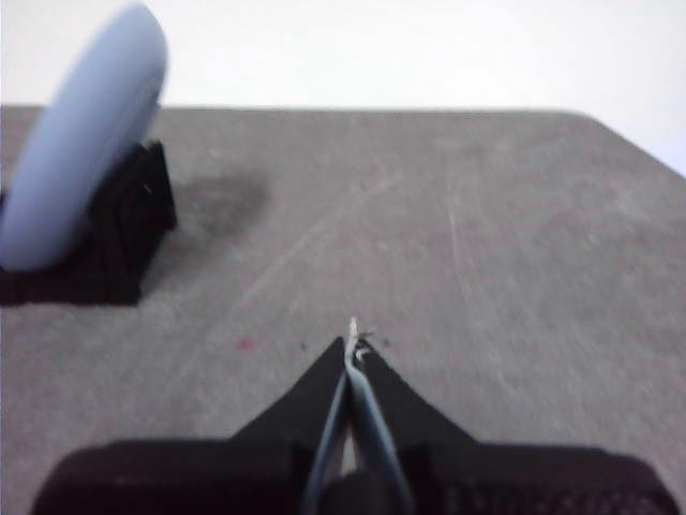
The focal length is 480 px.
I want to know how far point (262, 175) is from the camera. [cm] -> 52.5 cm from the camera.
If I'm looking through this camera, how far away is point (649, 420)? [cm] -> Roughly 26.6 cm.
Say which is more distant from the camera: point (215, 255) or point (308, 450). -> Probably point (215, 255).
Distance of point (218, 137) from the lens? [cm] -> Estimated at 61.4 cm.
